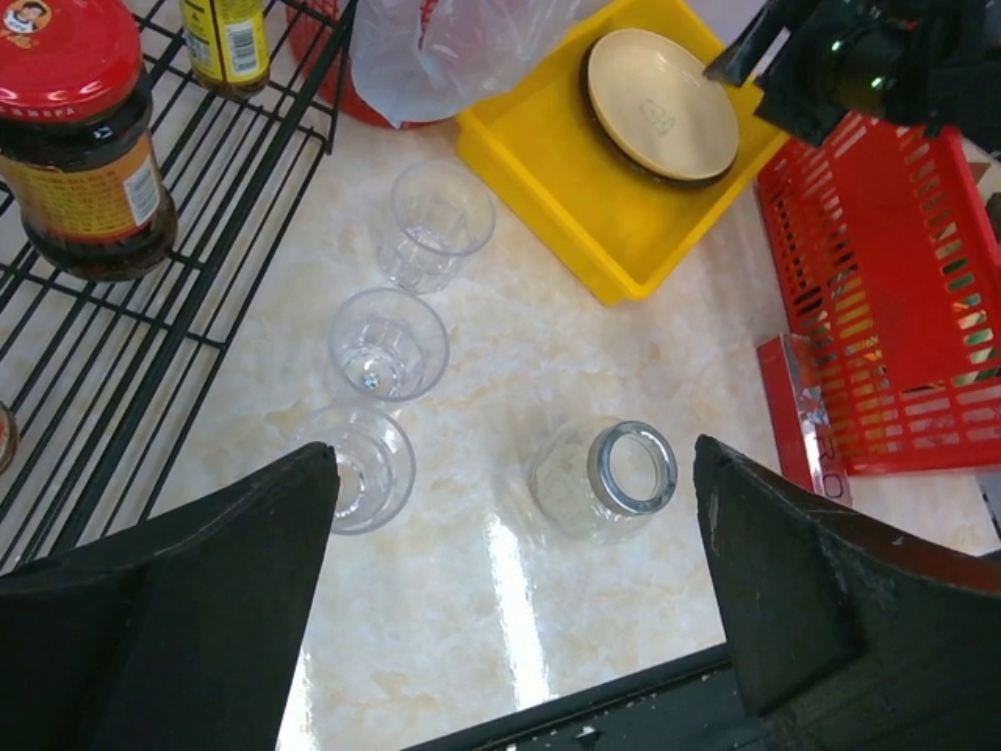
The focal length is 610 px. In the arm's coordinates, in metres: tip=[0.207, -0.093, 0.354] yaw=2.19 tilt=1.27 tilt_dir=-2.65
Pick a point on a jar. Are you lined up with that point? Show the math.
Jar: at (606, 470)
Spot straight below the gripper: (339, 562)
Error right in the picture ≈ 0.166 m
Error up in the picture ≈ 0.061 m
Picture right, in the arm's axes = (cos(yaw), sin(yaw)) = (cos(2.19), sin(2.19)) = (-0.580, 0.814)
Picture up, in the arm's axes = (-sin(yaw), cos(yaw)) = (-0.814, -0.580)
Move = error right × picture right + error up × picture up = 0.166 × (-0.580, 0.814) + 0.061 × (-0.814, -0.580) = (-0.146, 0.100) m
Goal = tip + move = (0.207, -0.093) + (-0.146, 0.100) = (0.061, 0.007) m
Length of the move = √((-0.146)² + 0.100²) = 0.177 m
Lined up (within 0.02 m)? 0.177 ≥ 0.02, so no
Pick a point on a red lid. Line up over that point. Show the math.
Red lid: at (71, 55)
Spot straight below the gripper: (339, 562)
Error right in the picture ≈ -0.137 m
Error up in the picture ≈ 0.140 m
Picture right, in the arm's axes = (cos(yaw), sin(yaw)) = (cos(2.19), sin(2.19)) = (-0.580, 0.814)
Picture up, in the arm's axes = (-sin(yaw), cos(yaw)) = (-0.814, -0.580)
Move = error right × picture right + error up × picture up = -0.137 × (-0.580, 0.814) + 0.140 × (-0.814, -0.580) = (-0.035, -0.193) m
Goal = tip + move = (0.207, -0.093) + (-0.035, -0.193) = (0.172, -0.286) m
Length of the move = √((-0.035)² + (-0.193)²) = 0.196 m
Lined up to begin with (within 0.02 m)? 0.196 ≥ 0.02, so no
